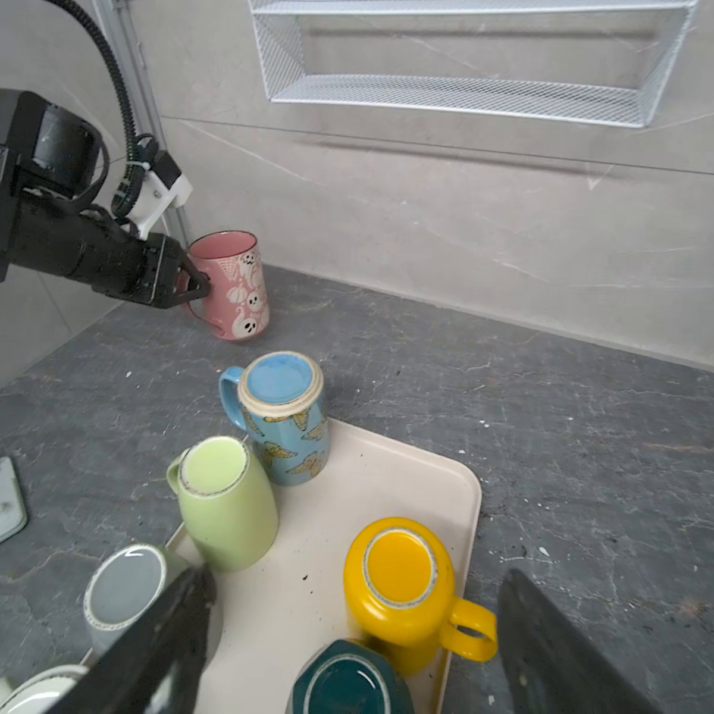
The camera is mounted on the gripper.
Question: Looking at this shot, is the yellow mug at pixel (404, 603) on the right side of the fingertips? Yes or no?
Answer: Yes.

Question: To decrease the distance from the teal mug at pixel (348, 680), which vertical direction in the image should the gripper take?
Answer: Down.

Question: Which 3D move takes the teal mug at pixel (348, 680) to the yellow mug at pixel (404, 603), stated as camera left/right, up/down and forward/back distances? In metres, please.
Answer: Right by 0.036 m / up by 0.017 m / forward by 0.040 m.

